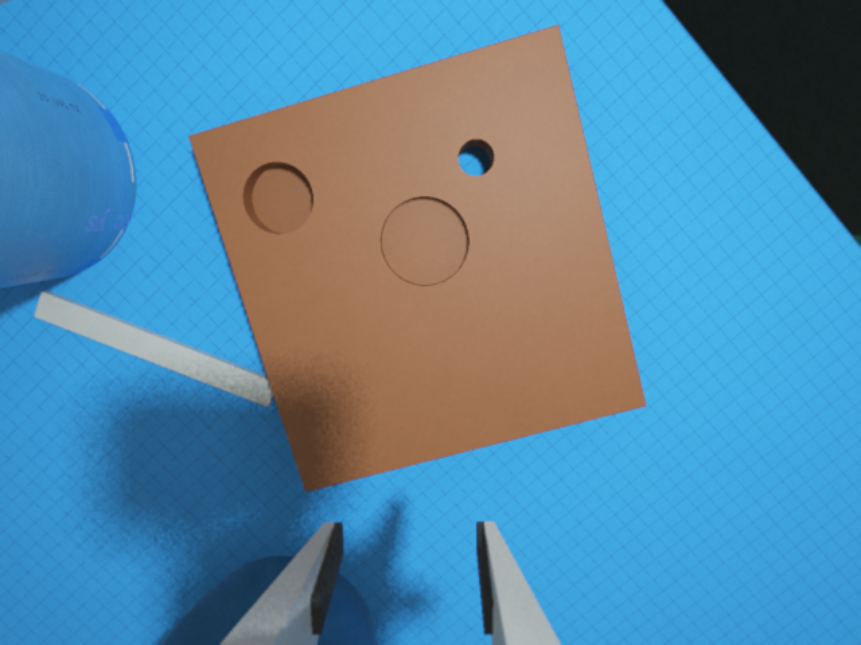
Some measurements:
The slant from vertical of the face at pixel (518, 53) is 90°.
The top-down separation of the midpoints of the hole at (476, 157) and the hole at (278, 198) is 3.7 in.
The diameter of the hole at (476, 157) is 0.6 in.
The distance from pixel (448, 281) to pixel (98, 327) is 7.3 in.
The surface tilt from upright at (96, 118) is 1°.
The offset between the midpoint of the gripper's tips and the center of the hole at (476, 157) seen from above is 4.5 in.
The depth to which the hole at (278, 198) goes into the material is 0.5 in.
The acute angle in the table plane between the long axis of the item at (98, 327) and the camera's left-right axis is 22°.
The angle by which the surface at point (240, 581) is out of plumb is 8°.
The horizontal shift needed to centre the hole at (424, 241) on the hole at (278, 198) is 2.8 in.
